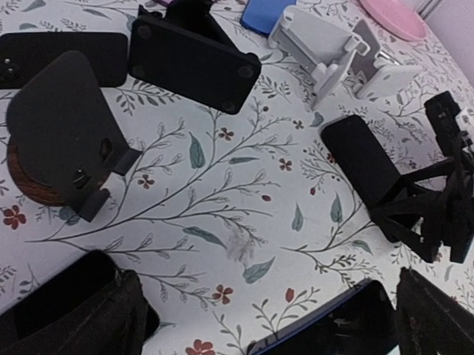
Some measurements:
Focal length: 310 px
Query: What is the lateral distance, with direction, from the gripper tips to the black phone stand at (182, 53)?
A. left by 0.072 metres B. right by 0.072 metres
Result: A
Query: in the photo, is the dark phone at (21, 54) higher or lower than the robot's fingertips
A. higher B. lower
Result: A
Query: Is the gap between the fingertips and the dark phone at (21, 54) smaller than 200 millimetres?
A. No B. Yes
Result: A
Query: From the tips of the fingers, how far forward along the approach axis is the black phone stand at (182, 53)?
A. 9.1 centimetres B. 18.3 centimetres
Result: B
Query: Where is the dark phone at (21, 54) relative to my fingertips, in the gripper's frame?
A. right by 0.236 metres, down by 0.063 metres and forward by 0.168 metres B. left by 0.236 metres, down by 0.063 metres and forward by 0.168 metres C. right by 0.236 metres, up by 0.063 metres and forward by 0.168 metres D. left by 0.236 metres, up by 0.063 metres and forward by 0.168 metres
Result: D
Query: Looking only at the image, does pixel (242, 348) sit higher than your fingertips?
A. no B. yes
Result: A
